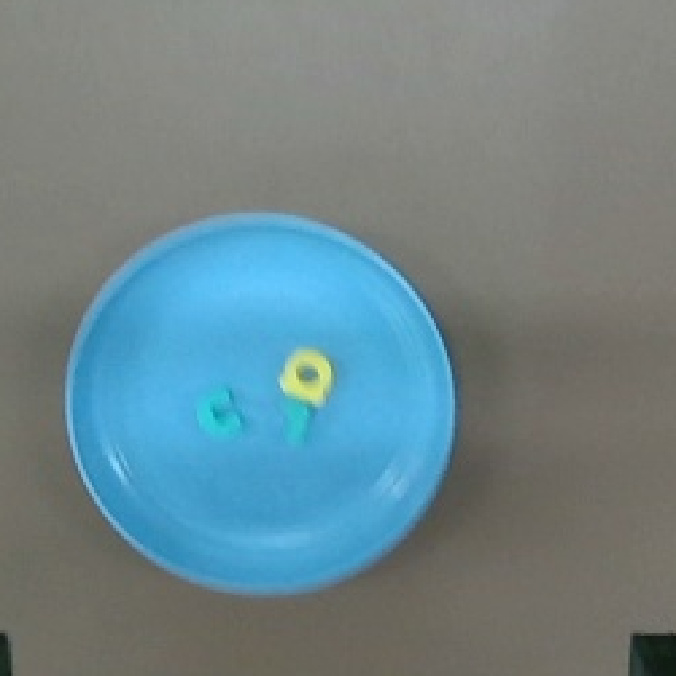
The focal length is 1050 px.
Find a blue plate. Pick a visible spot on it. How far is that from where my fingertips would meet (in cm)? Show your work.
Where the fingertips would meet: at (325, 654), depth ≈ 16.4 cm
Blue plate: at (254, 488), depth ≈ 56.0 cm
Ahead = object depth - fingertip depth = 56.0 - 16.4 = 39.6 cm
Right of the fingertips ≈ -6.3 cm
Down from the fingertips ≈ 6.1 cm
Distance = sqrt(ahead^2 + right^2 + down^2) = sqrt(39.6^2 + (-6.3)^2 + 6.1^2) = 40.6 cm
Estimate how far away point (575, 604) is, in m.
0.578
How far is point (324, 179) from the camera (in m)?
0.543
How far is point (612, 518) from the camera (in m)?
0.572
